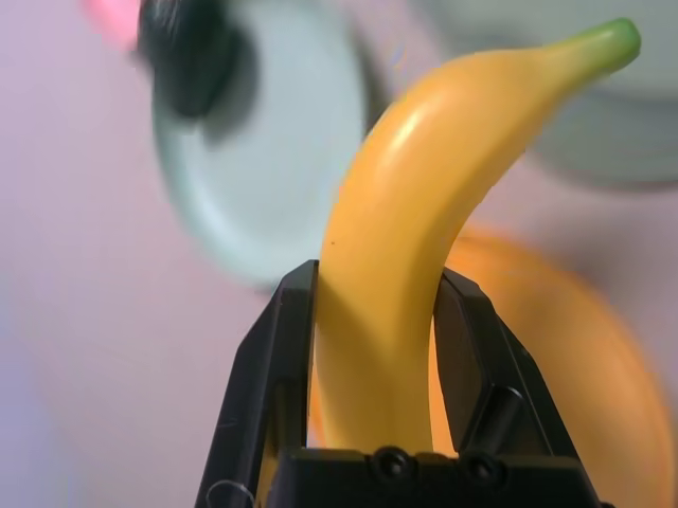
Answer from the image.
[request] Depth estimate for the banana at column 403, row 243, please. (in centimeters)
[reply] about 10.6 cm
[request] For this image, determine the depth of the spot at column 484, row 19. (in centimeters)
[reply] about 17.7 cm
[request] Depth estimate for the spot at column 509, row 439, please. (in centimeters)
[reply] about 8.3 cm
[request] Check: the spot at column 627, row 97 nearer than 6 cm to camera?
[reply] no
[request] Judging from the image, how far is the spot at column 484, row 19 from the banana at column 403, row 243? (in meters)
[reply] about 0.129 m
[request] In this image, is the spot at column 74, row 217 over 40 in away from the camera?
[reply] no
